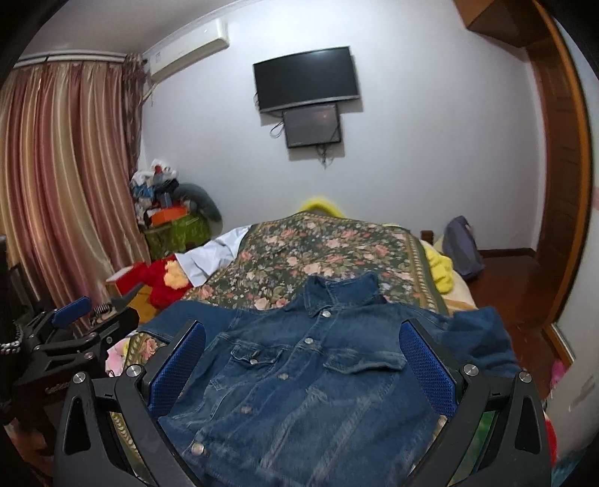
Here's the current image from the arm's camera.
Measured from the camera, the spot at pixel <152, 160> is 1.85 m away.
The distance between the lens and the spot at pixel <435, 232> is 1.62 m.
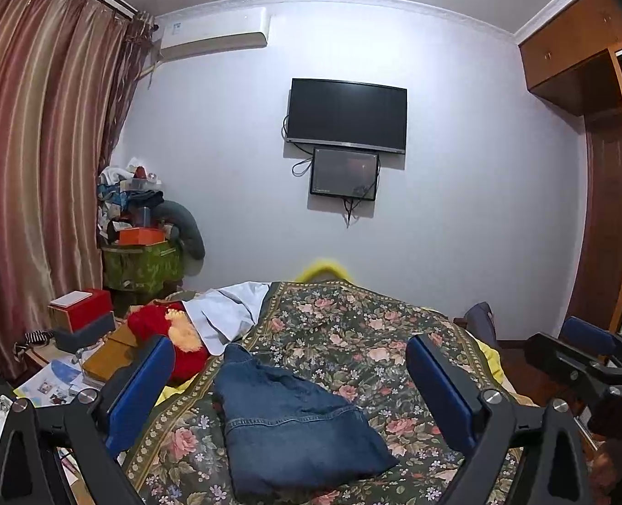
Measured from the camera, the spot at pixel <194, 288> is 1.94 m away.
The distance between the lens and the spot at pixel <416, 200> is 1.69 m.
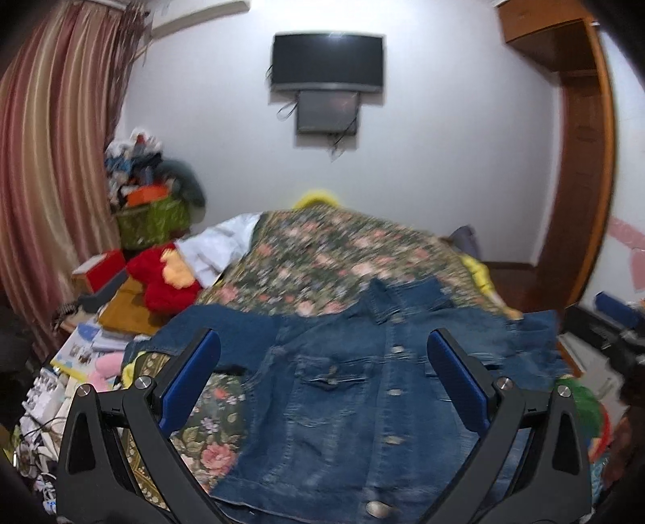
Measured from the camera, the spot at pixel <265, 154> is 1.57 m away.
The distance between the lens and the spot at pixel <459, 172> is 1.55 m.
